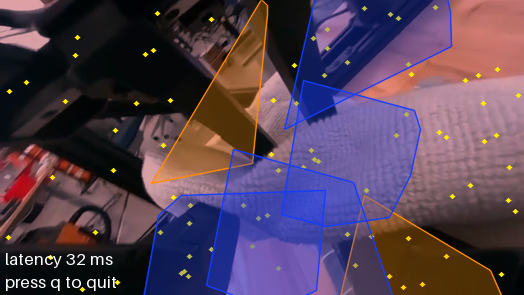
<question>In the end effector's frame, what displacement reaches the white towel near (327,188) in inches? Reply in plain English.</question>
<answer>The move that takes the tool tip to the white towel near (327,188), in its own frame, is 0.3 inches right, 0.8 inches up and 1.2 inches back.</answer>
